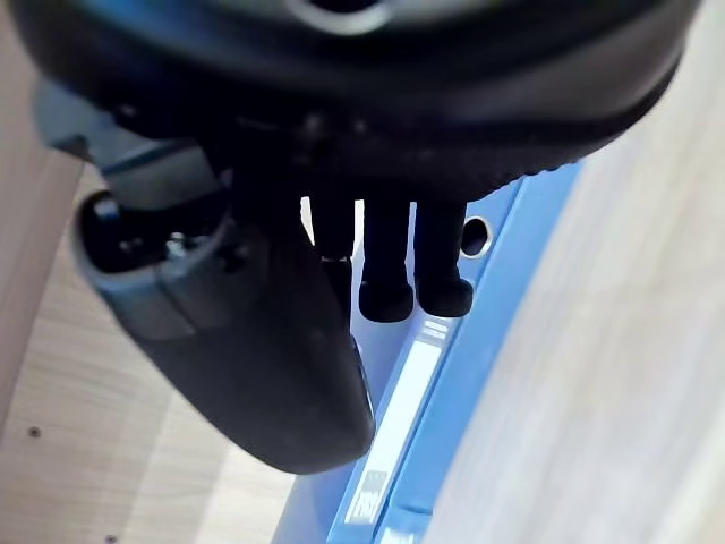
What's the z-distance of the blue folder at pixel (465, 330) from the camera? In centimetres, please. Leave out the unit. 21.0
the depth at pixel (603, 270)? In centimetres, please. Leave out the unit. 18.6
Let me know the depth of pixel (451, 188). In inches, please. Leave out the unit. 3.0
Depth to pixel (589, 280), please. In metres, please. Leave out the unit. 0.191
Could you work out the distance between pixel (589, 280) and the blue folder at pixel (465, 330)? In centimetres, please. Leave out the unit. 7.3
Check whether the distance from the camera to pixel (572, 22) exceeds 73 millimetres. Nope.
